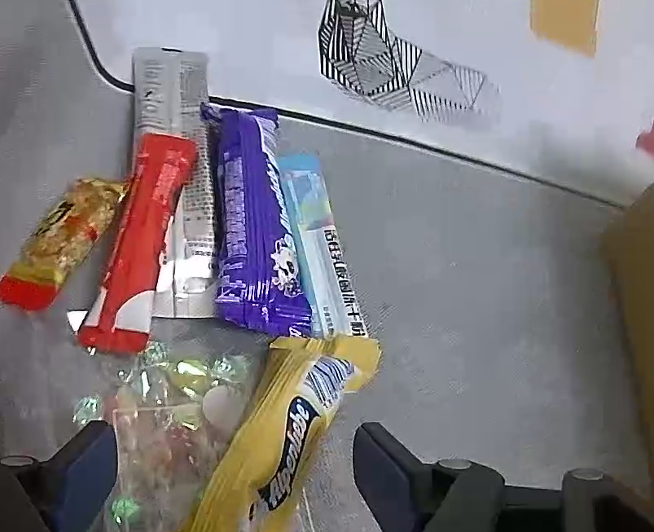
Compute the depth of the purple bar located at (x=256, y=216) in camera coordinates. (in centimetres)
23.4 cm
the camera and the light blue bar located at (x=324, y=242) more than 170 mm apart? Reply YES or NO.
YES
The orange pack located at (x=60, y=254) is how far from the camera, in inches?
8.4 in
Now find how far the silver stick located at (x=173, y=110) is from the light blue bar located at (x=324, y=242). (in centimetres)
9.4 cm
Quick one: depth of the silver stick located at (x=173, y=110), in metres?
0.270 m
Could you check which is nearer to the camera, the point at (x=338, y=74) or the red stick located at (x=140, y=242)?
the red stick located at (x=140, y=242)
